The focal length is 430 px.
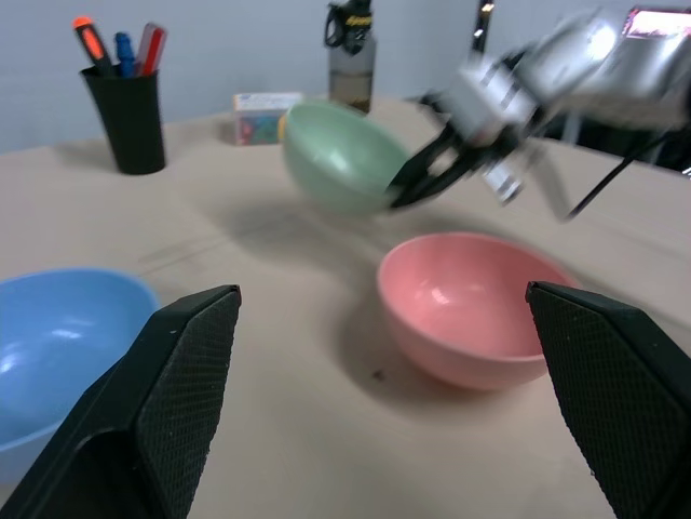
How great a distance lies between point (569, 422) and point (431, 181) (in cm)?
25.7

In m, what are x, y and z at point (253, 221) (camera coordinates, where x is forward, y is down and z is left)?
(0.451, -0.043, 0.096)

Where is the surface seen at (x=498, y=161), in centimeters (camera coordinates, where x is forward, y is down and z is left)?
(32.2, -7.6, -11.5)

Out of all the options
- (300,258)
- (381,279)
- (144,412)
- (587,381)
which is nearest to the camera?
(144,412)

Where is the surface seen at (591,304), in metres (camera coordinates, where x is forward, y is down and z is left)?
(0.080, 0.008, -0.046)

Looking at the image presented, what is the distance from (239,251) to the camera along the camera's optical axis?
0.401m

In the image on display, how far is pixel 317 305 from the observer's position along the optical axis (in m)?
0.336

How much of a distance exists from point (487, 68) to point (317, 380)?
0.239 m

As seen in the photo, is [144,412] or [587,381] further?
[587,381]

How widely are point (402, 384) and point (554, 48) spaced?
255 millimetres

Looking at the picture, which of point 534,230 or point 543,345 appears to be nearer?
point 543,345

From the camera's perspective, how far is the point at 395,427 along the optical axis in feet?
0.810

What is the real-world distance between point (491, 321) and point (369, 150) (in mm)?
193

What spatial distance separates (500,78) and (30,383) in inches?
14.31

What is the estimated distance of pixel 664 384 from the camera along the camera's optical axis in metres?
0.061

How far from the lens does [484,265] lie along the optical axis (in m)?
0.328

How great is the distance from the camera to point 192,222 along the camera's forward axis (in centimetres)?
44.8

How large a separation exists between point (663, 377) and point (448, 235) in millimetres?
267

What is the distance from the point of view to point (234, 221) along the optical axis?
45.1cm

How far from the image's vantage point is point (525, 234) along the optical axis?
0.436 meters

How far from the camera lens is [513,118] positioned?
290 millimetres

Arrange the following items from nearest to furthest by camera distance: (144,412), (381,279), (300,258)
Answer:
(144,412)
(381,279)
(300,258)

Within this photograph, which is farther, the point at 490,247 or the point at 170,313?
the point at 490,247
